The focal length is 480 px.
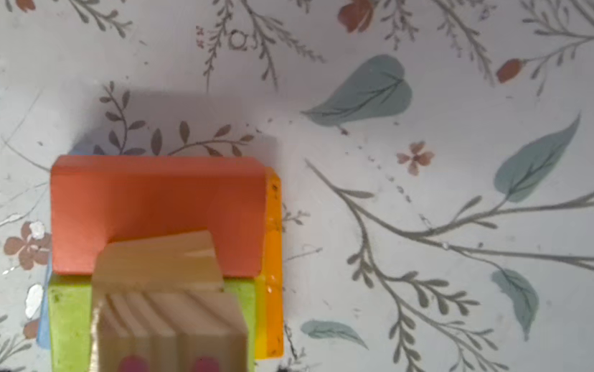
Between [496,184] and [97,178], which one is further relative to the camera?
[496,184]

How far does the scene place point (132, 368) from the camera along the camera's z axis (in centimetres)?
9.1

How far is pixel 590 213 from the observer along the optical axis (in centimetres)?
20.1

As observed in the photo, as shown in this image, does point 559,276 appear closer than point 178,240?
No

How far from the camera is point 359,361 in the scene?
19.6 cm

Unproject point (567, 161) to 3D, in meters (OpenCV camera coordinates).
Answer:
(0.083, -0.009, 0.193)

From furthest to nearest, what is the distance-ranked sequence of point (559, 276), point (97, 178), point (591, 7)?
point (559, 276) → point (591, 7) → point (97, 178)

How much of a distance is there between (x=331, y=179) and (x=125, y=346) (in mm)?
98

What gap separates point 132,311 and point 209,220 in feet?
0.134

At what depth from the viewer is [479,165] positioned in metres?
0.186

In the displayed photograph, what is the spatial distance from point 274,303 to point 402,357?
59 mm

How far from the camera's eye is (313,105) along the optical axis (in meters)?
0.164

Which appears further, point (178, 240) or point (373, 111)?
point (373, 111)

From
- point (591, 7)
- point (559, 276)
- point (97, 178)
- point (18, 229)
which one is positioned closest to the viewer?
point (97, 178)

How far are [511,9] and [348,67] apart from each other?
0.052 meters

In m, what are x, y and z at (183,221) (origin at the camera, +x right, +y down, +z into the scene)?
(-0.032, 0.009, 0.132)

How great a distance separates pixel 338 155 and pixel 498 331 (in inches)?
3.33

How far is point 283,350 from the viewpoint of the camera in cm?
17.0

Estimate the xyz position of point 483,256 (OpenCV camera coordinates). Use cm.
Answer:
(5.9, 2.1, 19.6)

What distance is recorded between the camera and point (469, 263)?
0.195m

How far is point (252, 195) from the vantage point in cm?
13.6

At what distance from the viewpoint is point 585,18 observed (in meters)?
0.180

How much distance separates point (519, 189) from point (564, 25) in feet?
0.166
